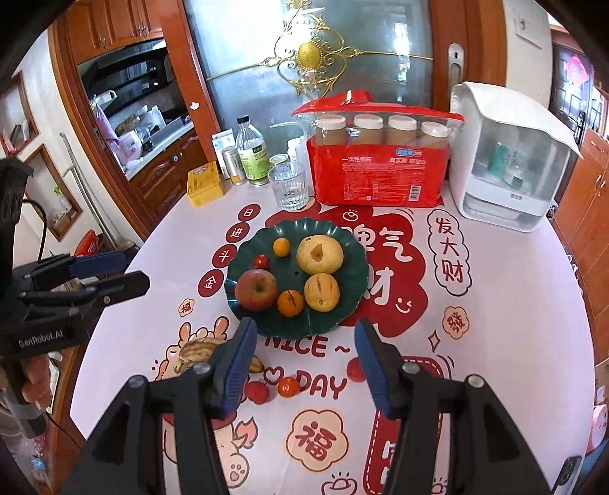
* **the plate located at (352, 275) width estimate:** 0.24 m
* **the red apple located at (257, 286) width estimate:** 0.06 m
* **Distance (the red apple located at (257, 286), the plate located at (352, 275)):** 0.15 m
